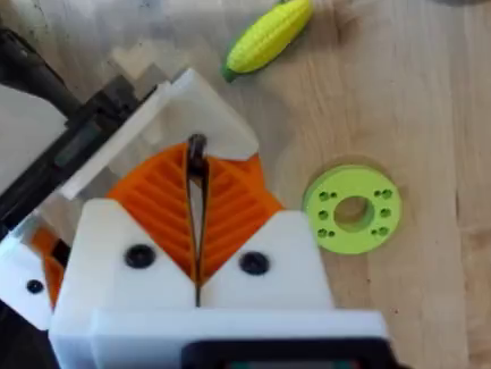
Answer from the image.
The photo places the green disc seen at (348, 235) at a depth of 15.7 inches.
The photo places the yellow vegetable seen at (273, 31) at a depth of 13.3 inches.
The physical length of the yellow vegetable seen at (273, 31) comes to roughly 3.6 inches.
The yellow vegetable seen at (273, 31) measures 1.2 inches across.
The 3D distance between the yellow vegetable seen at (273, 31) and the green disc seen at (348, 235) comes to 8.1 inches.
